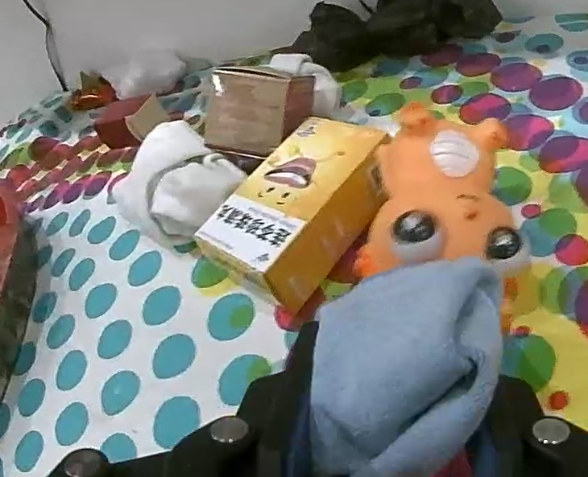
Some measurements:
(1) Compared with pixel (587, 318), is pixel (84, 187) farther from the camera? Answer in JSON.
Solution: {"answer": true}
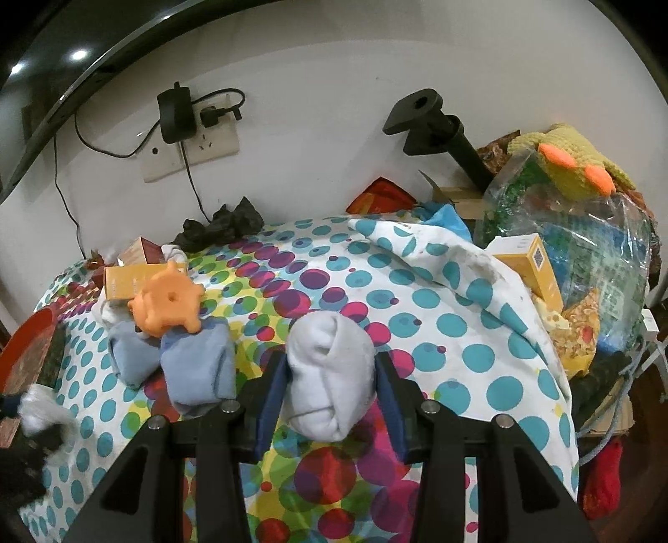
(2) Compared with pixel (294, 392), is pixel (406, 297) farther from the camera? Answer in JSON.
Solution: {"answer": true}
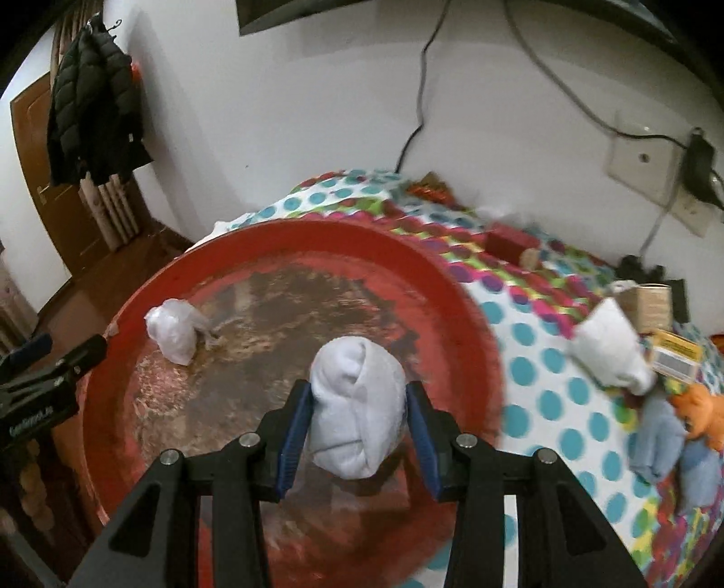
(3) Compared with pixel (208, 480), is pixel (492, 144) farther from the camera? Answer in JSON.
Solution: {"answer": true}
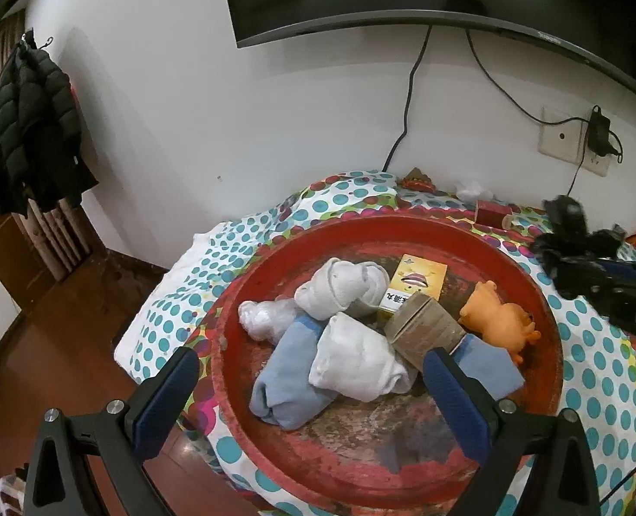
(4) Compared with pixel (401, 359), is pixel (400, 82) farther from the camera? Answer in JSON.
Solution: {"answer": true}
